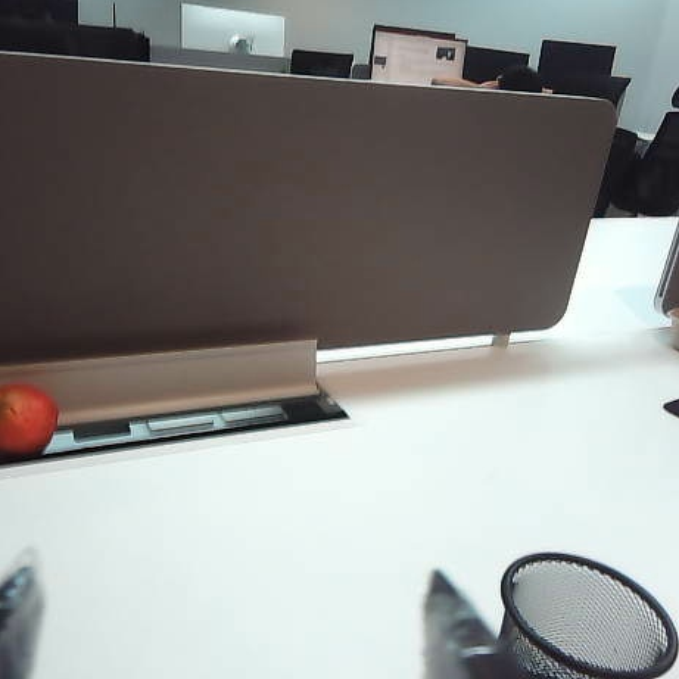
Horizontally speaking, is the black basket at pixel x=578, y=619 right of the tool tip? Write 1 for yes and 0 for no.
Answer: 1
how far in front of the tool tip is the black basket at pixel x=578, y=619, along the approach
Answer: Projected onto the approach axis, the distance from the fingertips to the black basket at pixel x=578, y=619 comes to 20 cm.
